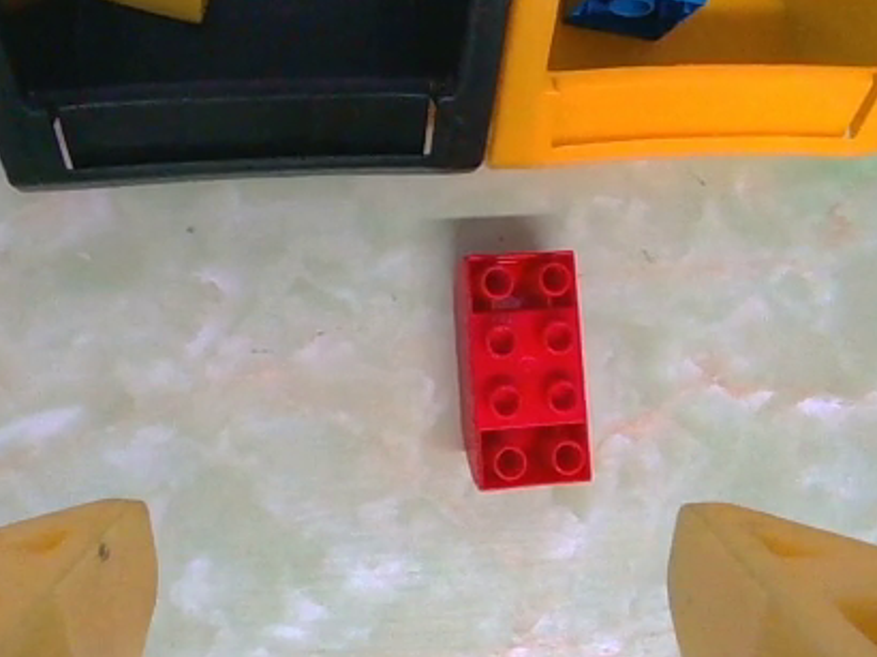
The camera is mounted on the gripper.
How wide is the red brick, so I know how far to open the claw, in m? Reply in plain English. The red brick measures 0.034 m across.
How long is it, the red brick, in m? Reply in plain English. End to end, the red brick spans about 0.064 m.
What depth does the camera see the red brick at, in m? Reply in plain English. The picture puts the red brick at a depth of 0.228 m.
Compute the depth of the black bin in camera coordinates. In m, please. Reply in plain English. The distance from the camera to the black bin is 0.207 m.
